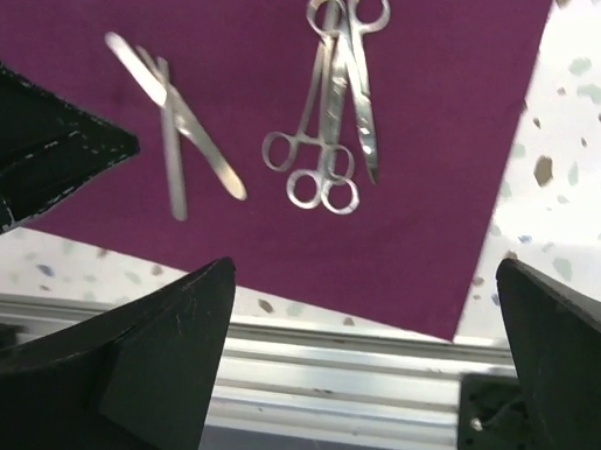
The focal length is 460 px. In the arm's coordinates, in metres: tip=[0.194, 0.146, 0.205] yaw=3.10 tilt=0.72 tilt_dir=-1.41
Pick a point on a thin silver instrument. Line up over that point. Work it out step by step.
Thin silver instrument: pixel (141, 68)
Spot straight below the gripper: (414, 194)
Error right in the picture ≈ -0.210 m
Error up in the picture ≈ 0.095 m
Picture right, in the arm's axes = (cos(yaw), sin(yaw)) = (cos(3.10), sin(3.10)) = (-0.999, 0.042)
Picture up, in the arm's axes = (-sin(yaw), cos(yaw)) = (-0.042, -0.999)
Move = error right × picture right + error up × picture up = -0.210 × (-0.999, 0.042) + 0.095 × (-0.042, -0.999) = (0.206, -0.104) m
New position = tip + move = (0.194, 0.146) + (0.206, -0.104) = (0.400, 0.042) m
Distance to move = √(0.206² + (-0.104)²) = 0.231 m
Lined up to begin with (within 0.02 m)? 0.231 ≥ 0.02, so no
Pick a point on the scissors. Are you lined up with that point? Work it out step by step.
Scissors: pixel (326, 178)
Spot straight below the gripper: (414, 194)
Error right in the picture ≈ -0.067 m
Error up in the picture ≈ 0.011 m
Picture right, in the arm's axes = (cos(yaw), sin(yaw)) = (cos(3.10), sin(3.10)) = (-0.999, 0.042)
Picture up, in the arm's axes = (-sin(yaw), cos(yaw)) = (-0.042, -0.999)
Move = error right × picture right + error up × picture up = -0.067 × (-0.999, 0.042) + 0.011 × (-0.042, -0.999) = (0.066, -0.014) m
New position = tip + move = (0.194, 0.146) + (0.066, -0.014) = (0.260, 0.132) m
Distance to move = √(0.066² + (-0.014)²) = 0.067 m
Lined up (within 0.02 m)? 0.067 ≥ 0.02, so no
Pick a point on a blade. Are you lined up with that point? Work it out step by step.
Blade: pixel (120, 48)
Spot straight below the gripper: (414, 194)
Error right in the picture ≈ -0.227 m
Error up in the picture ≈ 0.110 m
Picture right, in the arm's axes = (cos(yaw), sin(yaw)) = (cos(3.10), sin(3.10)) = (-0.999, 0.042)
Picture up, in the arm's axes = (-sin(yaw), cos(yaw)) = (-0.042, -0.999)
Move = error right × picture right + error up × picture up = -0.227 × (-0.999, 0.042) + 0.110 × (-0.042, -0.999) = (0.222, -0.119) m
New position = tip + move = (0.194, 0.146) + (0.222, -0.119) = (0.416, 0.027) m
Distance to move = √(0.222² + (-0.119)²) = 0.252 m
Lined up (within 0.02 m)? 0.252 ≥ 0.02, so no
